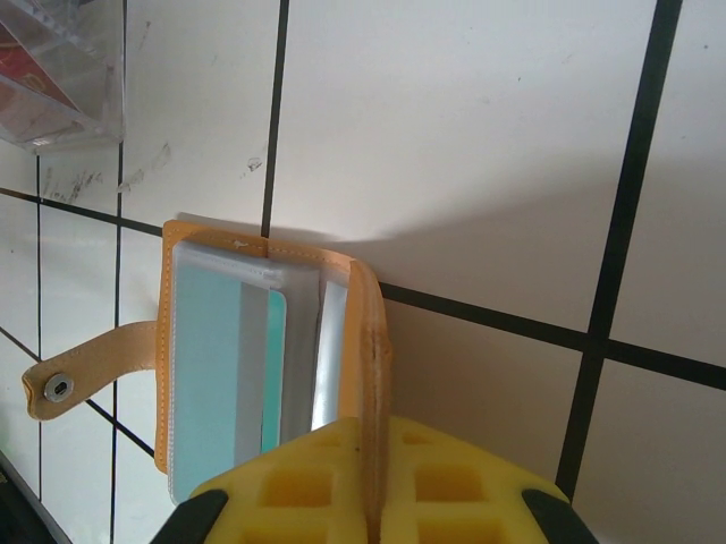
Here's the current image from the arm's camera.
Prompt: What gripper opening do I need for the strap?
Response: 1.8 cm.

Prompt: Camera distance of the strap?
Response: 15.6 cm.

